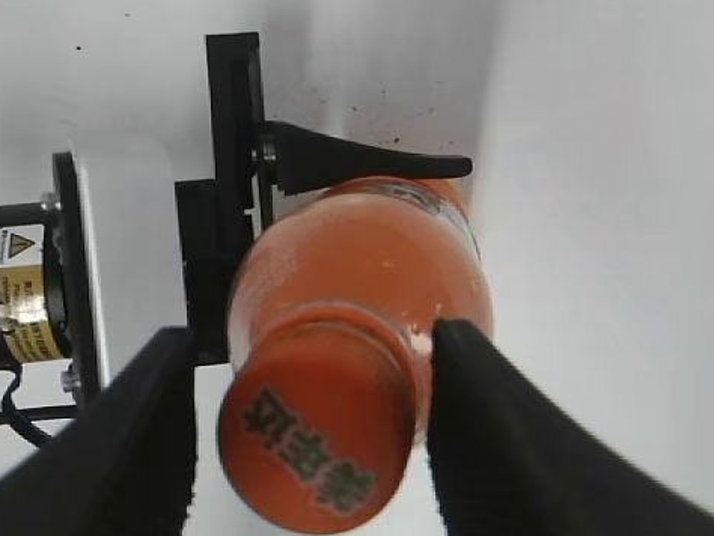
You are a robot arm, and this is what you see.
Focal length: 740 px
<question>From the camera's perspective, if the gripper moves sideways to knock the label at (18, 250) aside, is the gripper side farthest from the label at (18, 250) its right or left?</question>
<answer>Right.</answer>
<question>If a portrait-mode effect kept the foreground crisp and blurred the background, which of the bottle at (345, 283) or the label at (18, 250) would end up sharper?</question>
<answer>The bottle.</answer>
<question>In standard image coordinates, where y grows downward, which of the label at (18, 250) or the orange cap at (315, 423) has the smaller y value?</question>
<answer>The label.</answer>
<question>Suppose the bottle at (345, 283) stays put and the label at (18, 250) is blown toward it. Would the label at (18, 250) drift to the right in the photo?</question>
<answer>Yes.</answer>
